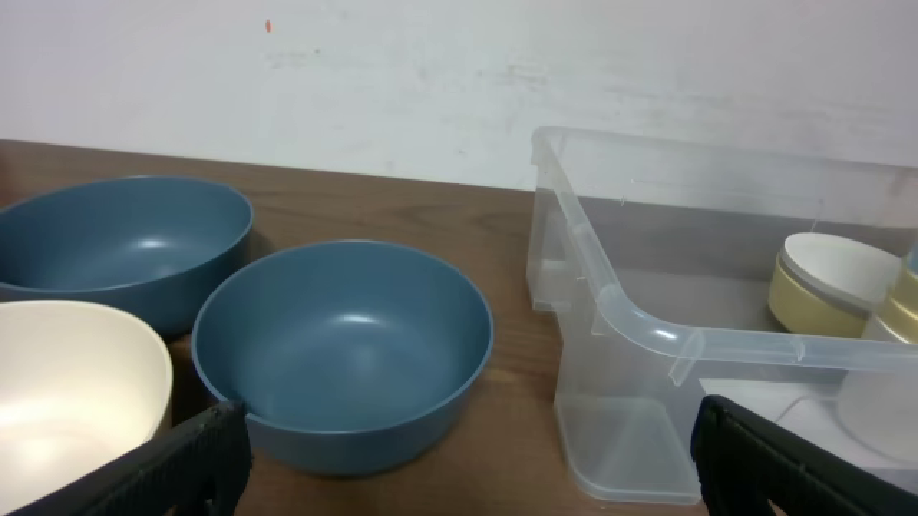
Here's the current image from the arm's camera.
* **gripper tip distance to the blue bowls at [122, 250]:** 41.4 cm
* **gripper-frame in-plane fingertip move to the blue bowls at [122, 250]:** left: 28.8 cm; down: 9.3 cm
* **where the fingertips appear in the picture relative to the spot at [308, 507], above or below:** above
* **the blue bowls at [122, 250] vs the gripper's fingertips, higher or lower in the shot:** higher
